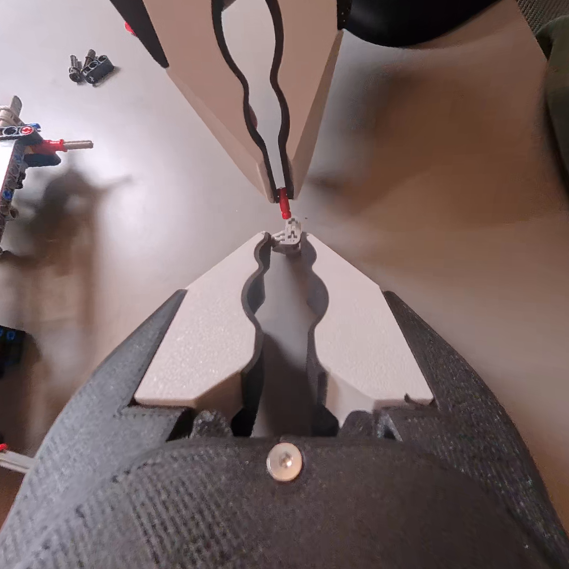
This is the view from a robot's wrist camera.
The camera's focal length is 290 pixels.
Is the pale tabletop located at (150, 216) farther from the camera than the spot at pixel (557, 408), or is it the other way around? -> the pale tabletop located at (150, 216)
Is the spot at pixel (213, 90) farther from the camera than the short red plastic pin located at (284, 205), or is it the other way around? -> the short red plastic pin located at (284, 205)
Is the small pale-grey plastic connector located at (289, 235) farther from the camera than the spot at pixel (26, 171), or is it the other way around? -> the spot at pixel (26, 171)
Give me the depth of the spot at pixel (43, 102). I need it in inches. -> 8.2 inches
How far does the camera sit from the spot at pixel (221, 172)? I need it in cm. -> 17.6 centimeters
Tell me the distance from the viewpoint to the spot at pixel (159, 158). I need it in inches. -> 7.3 inches
